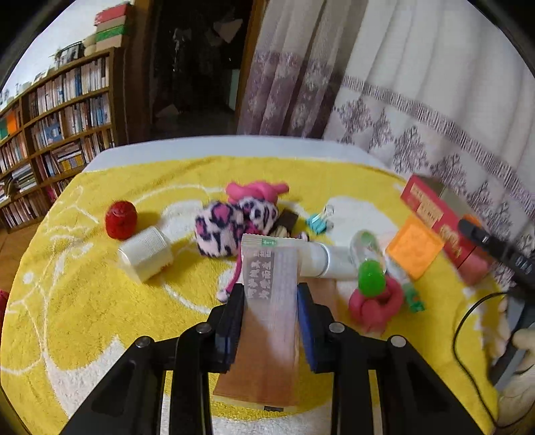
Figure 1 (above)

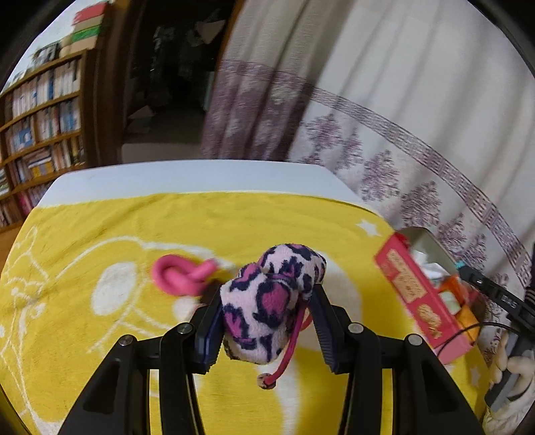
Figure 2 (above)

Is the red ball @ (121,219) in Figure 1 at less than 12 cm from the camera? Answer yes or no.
no
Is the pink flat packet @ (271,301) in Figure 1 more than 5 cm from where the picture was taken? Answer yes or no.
yes
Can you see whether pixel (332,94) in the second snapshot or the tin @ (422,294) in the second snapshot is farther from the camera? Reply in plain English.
It's pixel (332,94) in the second snapshot.
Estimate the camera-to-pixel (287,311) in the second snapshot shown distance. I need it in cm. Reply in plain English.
9.3 cm from the camera.
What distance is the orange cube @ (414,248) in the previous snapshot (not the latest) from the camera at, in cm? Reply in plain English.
It's 18.2 cm away.
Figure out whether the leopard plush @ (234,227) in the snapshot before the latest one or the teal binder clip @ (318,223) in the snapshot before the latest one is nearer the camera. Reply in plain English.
Going with the leopard plush.
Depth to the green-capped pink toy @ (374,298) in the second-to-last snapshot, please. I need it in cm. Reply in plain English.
15.0 cm, roughly.
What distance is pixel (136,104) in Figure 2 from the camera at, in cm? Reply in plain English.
That's 209.1 cm.
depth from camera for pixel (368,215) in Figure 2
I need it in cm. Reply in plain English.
43.7 cm.
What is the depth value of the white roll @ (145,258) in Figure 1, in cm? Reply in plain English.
Close to 13.9 cm.
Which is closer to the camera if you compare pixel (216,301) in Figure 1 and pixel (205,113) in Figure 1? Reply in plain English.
The closer one is pixel (216,301) in Figure 1.
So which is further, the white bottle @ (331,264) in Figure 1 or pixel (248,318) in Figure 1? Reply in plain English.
The farther one is the white bottle @ (331,264) in Figure 1.
